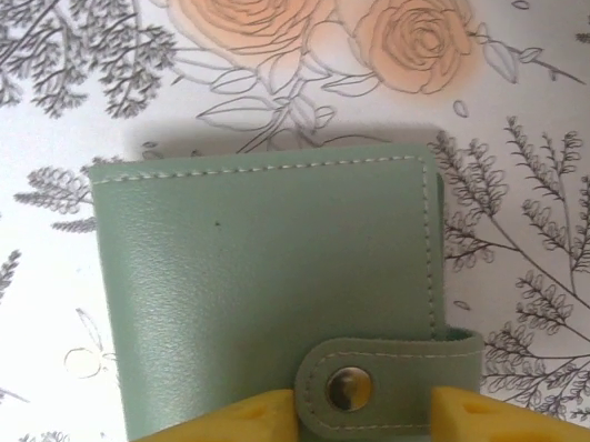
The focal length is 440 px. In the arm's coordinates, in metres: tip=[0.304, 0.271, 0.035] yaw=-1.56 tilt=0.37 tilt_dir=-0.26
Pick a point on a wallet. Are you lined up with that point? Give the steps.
Wallet: pixel (265, 271)
Spot straight below the gripper: (364, 408)
Gap right in the image ≈ -0.021 m
Gap up in the image ≈ 0.030 m
Image right, in the arm's axes = (cos(yaw), sin(yaw)) = (cos(-1.56), sin(-1.56)) = (0.011, -1.000)
Image up, in the arm's axes = (-sin(yaw), cos(yaw)) = (1.000, 0.011)
Move = gap right × image right + gap up × image up = -0.021 × (0.011, -1.000) + 0.030 × (1.000, 0.011) = (0.030, 0.021) m
Goal = tip + move = (0.304, 0.271) + (0.030, 0.021) = (0.334, 0.292) m
Length of the move = √(0.030² + 0.021²) = 0.037 m
Lined up (within 0.02 m)? 0.037 ≥ 0.02, so no
